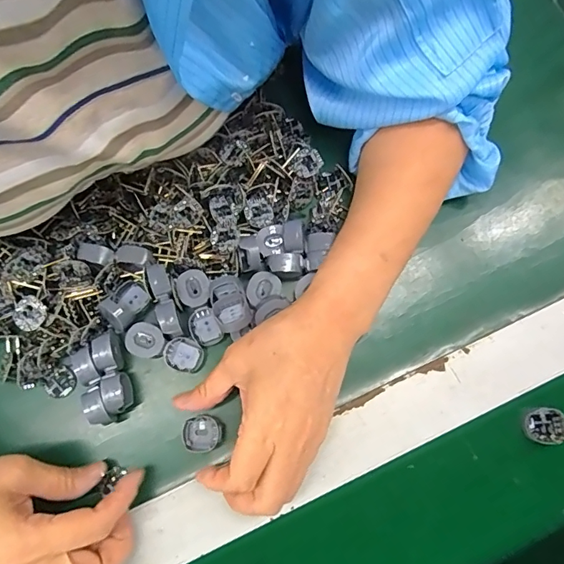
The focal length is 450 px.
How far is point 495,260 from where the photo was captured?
36.1 centimetres

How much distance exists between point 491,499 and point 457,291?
15.3cm

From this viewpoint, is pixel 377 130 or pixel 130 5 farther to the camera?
pixel 377 130

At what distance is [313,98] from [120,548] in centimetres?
34.2

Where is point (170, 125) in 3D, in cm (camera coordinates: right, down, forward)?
(-7.4, -10.4, 30.1)

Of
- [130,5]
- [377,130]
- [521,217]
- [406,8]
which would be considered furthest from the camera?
[521,217]

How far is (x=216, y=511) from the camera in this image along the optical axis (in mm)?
324

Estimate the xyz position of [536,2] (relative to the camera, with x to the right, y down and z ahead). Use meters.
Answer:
(0.238, -0.261, 0.423)

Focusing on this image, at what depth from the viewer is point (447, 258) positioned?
1.180 ft

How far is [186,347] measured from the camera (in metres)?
0.341

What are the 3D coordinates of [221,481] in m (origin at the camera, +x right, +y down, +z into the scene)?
(-0.039, 0.128, 0.290)

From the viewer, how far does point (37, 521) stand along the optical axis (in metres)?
0.264

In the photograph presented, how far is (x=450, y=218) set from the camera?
373 mm

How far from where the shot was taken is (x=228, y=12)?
0.252m

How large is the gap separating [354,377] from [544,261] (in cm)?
17.6

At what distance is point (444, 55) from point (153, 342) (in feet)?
0.905

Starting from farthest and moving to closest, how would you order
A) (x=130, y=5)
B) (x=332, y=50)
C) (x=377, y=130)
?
1. (x=377, y=130)
2. (x=332, y=50)
3. (x=130, y=5)

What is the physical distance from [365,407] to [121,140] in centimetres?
25.1

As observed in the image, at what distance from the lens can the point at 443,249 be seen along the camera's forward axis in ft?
1.185

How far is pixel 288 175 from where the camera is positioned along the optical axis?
35.7 cm

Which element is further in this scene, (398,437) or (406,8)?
(398,437)

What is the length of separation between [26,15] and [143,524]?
316mm

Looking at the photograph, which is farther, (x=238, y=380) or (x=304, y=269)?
(x=304, y=269)
